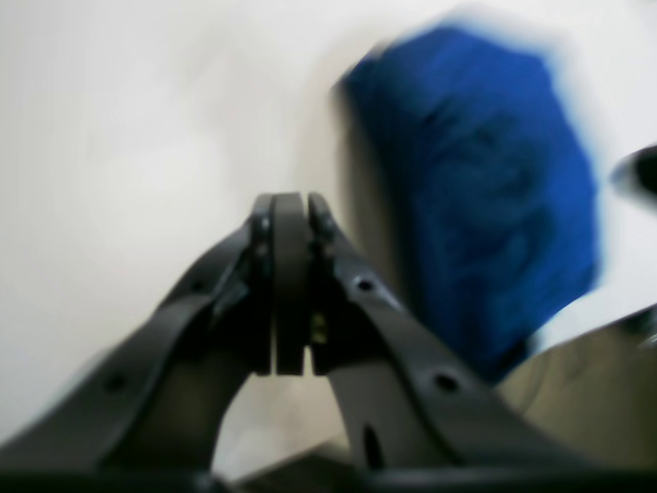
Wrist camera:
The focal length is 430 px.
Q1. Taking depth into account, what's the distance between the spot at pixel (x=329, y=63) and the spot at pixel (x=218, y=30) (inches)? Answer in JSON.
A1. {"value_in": 2.9}

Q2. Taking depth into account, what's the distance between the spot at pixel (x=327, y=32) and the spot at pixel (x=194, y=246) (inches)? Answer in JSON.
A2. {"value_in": 6.5}

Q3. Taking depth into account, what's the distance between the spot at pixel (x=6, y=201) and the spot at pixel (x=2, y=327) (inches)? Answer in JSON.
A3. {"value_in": 2.1}

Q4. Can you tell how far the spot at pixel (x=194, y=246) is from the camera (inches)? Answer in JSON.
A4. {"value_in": 8.1}

